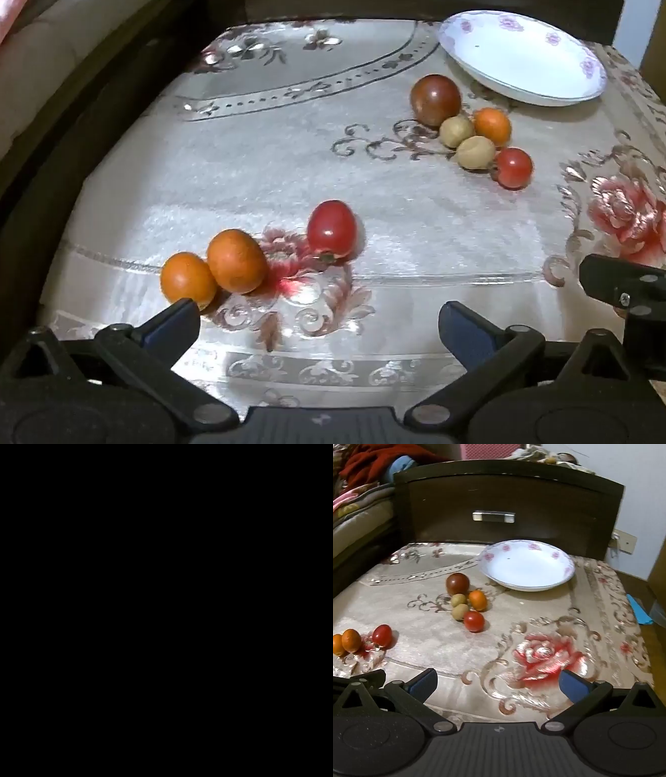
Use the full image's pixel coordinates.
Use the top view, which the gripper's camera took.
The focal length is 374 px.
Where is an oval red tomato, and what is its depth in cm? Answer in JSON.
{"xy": [331, 233], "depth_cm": 20.5}
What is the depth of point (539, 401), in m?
0.057
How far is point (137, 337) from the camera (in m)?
0.091
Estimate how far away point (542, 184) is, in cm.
24.2
